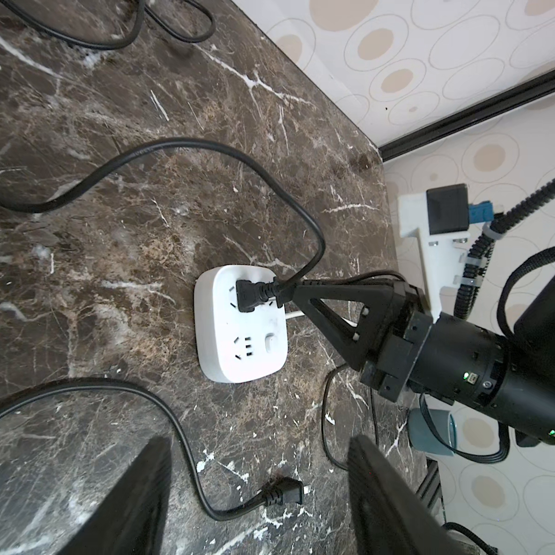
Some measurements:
Operator: How far do I need to slide sideways to line up with the white socket block at <241, 340>?
Robot: 0.6 in left.
Operator: Distance the end effector must still advance to draw level with the white socket block at <241, 340>?
A: 13.2 in B: 6.2 in C: 1.3 in D: 2.9 in
Robot: B
Operator: how much to move the arm left or right and up or down so it lines up with the plug at <284, 492>
A: 1.0 in left and 8.8 in up B: 1.0 in left and 8.8 in down C: 1.0 in right and 8.8 in up D: 1.0 in right and 8.8 in down
Robot: D
Operator: find the forward offset of the plug at <284, 492> from the fingertips along the gripper's pointing direction
A: 17.1 in B: 11.1 in C: 7.2 in D: 4.7 in
Robot: D
